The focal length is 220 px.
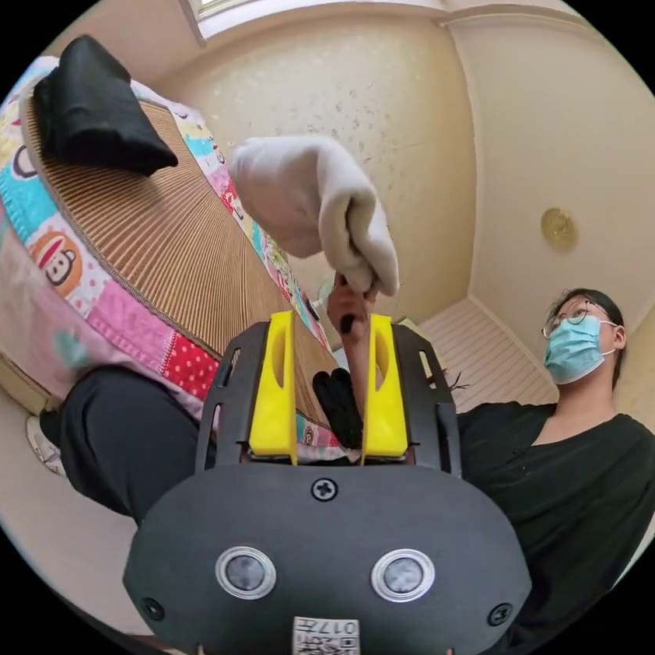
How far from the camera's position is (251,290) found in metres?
0.986

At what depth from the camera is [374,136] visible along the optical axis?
1.741 metres

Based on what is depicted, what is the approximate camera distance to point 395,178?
6.939 feet

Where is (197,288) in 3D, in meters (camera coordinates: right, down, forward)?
(-0.357, -0.103, 0.538)

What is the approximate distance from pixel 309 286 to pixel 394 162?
1840 millimetres

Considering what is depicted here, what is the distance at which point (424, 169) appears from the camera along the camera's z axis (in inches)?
82.91

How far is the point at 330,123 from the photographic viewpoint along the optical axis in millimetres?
1555

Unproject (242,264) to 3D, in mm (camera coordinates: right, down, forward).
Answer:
(-428, -313, 1022)

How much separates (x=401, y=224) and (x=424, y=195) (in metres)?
0.504

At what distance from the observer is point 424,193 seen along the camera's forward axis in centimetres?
231.8

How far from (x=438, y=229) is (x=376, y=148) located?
1505 mm

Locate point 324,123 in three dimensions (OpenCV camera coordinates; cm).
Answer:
(-4.9, -195.2, 154.6)

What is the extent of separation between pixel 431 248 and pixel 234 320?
3.127 meters

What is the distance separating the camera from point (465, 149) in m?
1.999

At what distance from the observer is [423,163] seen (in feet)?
6.737

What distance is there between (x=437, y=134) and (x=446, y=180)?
64.1 cm

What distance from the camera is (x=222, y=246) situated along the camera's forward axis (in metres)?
0.843
